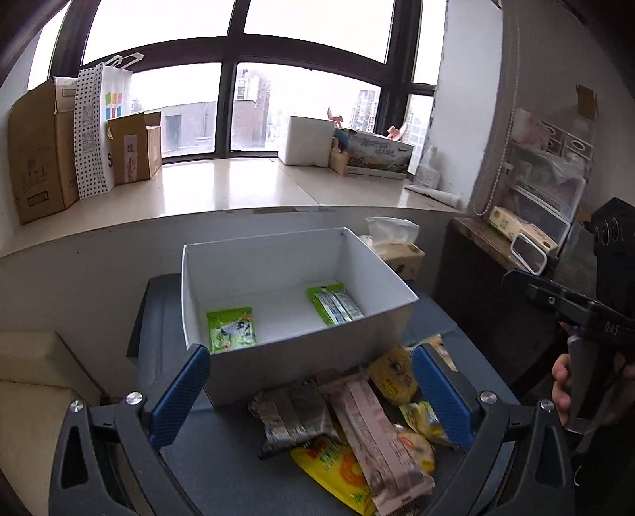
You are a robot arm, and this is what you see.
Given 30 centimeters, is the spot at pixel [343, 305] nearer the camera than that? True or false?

false

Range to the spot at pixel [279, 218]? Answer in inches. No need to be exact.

around 19 inches

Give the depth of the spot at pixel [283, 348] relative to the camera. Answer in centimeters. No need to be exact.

around 24 centimeters

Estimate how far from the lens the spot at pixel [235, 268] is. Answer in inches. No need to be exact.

around 16 inches

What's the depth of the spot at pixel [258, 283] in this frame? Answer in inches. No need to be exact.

around 17 inches

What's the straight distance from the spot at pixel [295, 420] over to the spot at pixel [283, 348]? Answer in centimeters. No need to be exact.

around 8 centimeters

